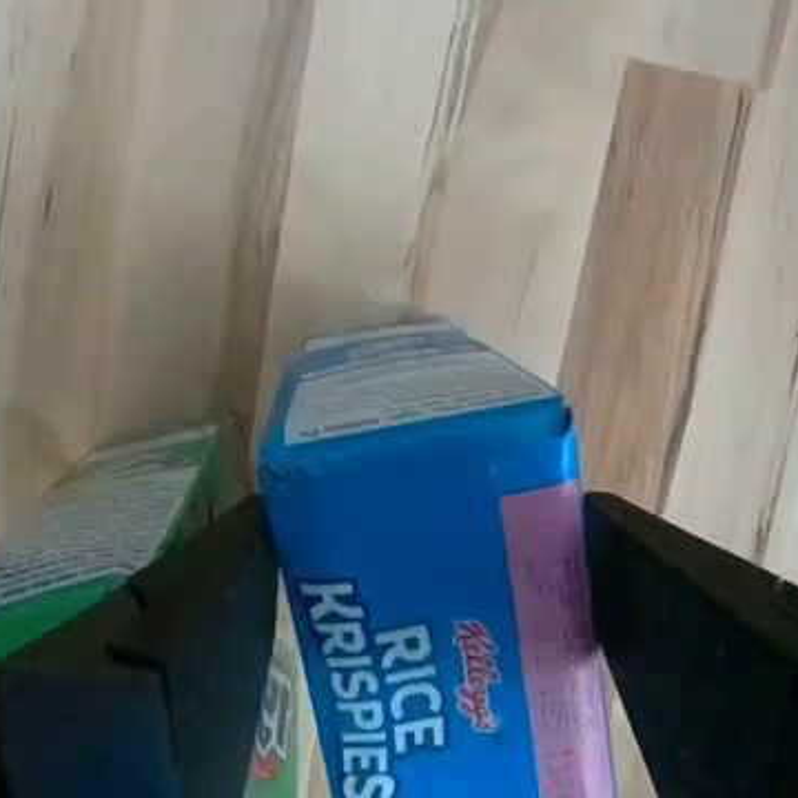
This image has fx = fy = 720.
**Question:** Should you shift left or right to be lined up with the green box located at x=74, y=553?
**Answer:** left

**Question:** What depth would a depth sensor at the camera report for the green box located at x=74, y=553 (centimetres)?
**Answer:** 11.3

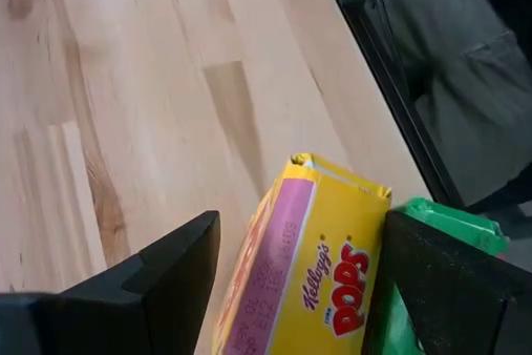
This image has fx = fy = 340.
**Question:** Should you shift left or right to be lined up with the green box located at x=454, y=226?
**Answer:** right

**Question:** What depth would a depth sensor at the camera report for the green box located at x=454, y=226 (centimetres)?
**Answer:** 10.8

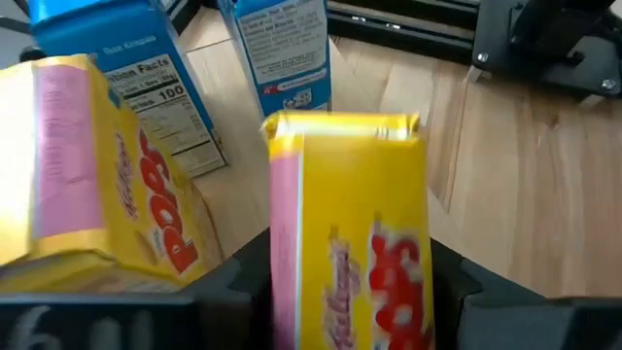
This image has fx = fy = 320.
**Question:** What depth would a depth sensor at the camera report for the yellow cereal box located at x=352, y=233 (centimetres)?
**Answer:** 6.3

